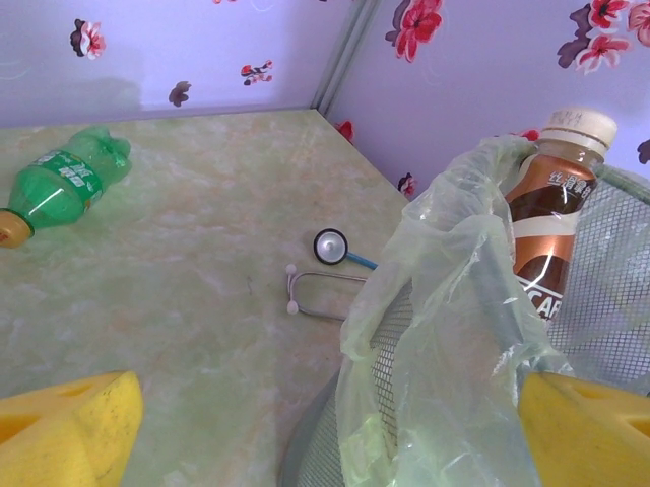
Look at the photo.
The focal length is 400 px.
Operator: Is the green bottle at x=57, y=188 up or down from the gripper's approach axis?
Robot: down
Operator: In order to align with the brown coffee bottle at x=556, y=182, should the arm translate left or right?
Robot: right
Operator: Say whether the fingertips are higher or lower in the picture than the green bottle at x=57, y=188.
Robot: lower
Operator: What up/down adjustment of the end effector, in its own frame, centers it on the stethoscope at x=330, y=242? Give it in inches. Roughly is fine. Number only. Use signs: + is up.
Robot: -7
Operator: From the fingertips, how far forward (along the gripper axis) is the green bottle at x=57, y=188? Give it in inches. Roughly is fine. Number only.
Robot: 10
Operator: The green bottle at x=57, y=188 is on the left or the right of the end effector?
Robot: left
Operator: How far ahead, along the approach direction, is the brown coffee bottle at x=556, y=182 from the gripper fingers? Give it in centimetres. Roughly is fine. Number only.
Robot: 12
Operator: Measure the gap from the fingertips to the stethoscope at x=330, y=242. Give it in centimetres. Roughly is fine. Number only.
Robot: 41
